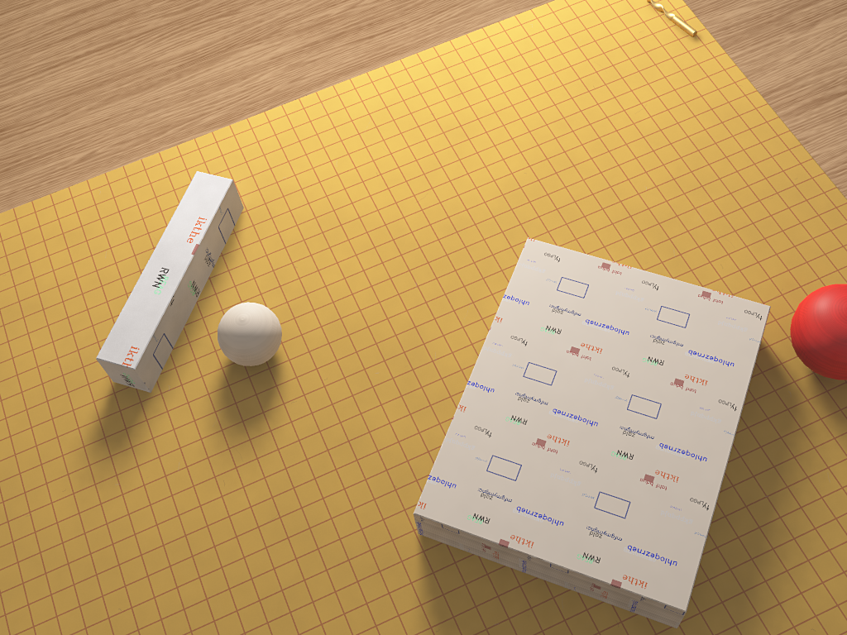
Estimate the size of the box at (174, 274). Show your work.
True span ~ 20.6 cm
Edge pixels: (119, 383), (223, 178)
Span in the image = sqrt((223 - 119)**2 + (383 - 178)**2) = 230 px
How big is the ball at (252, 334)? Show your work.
True span ~ 5.2 cm
Edge pixels: (217, 334), (281, 334)
Span in the image = 281 - 217 = 64 px
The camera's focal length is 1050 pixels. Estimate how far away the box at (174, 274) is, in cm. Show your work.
Distance = focal length * true span / span in the image = 1050 * 20.6 / 230 = 94.0 cm
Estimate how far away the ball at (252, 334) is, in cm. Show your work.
Distance = focal length * true span / span in the image = 1050 * 5.2 / 64 = 85.3 cm
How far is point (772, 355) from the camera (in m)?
0.872
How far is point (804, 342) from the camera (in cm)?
82.4
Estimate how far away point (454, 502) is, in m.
0.778
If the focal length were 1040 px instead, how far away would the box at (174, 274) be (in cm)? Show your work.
Distance = focal length * true span / span in the image = 1040 * 20.6 / 230 = 93.1 cm
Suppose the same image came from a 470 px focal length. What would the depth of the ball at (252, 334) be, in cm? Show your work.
Distance = focal length * true span / span in the image = 470 * 5.2 / 64 = 38.2 cm
